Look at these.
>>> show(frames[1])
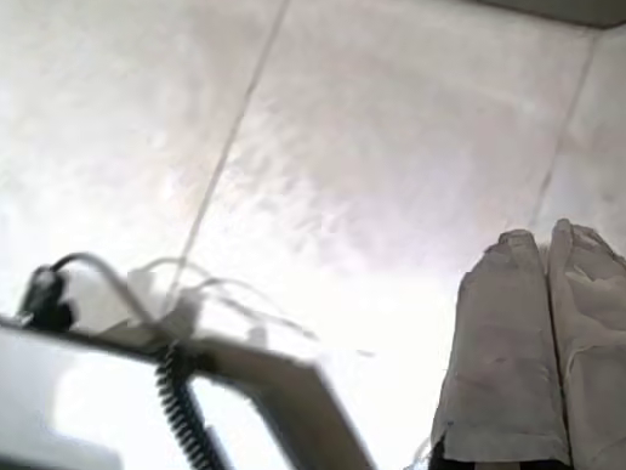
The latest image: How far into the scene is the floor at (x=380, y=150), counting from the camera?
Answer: 90 cm
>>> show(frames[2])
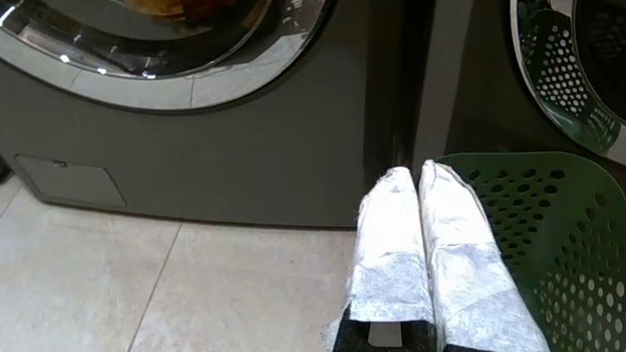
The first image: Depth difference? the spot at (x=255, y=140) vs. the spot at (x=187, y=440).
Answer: 33 cm
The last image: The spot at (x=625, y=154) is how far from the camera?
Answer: 65 cm
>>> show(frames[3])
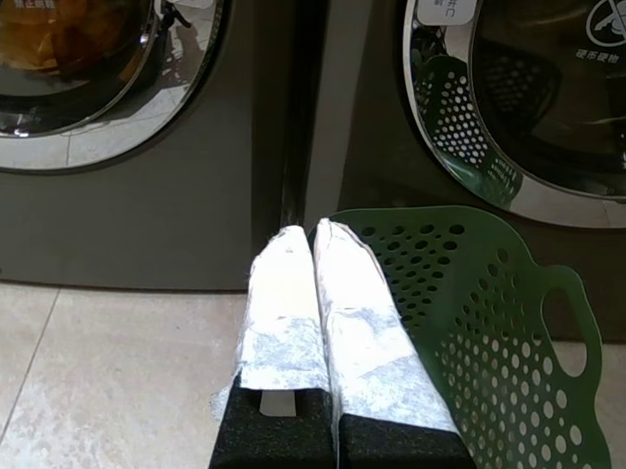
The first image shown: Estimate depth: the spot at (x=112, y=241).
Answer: 94 cm
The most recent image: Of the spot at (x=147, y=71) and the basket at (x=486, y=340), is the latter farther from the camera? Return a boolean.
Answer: true
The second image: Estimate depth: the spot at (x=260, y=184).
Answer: 93 cm
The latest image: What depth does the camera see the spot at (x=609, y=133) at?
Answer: 66 cm
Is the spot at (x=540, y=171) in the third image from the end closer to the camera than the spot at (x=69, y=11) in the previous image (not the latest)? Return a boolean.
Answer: false
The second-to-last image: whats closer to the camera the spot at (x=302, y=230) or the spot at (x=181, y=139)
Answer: the spot at (x=181, y=139)
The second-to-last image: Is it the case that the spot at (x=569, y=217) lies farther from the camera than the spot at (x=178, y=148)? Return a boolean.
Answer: false
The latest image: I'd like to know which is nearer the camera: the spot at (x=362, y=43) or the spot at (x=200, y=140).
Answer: the spot at (x=362, y=43)
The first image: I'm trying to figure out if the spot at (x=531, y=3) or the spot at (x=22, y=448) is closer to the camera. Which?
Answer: the spot at (x=22, y=448)
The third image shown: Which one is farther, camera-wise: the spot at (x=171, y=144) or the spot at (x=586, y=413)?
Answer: the spot at (x=171, y=144)
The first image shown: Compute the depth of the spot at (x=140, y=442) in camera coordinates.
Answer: 62 cm
